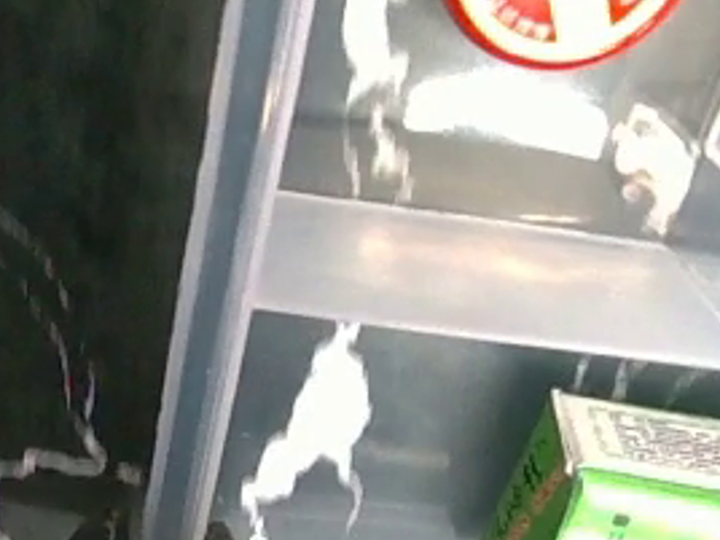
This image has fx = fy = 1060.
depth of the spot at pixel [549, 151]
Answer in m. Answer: 0.131 meters
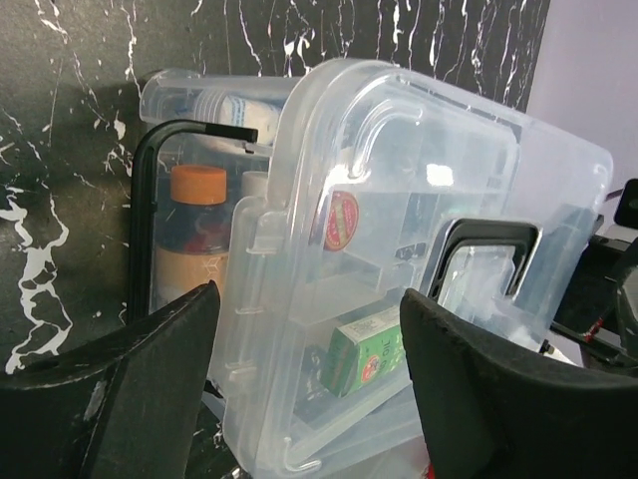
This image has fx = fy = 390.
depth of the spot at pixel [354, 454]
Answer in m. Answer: 0.193 meters
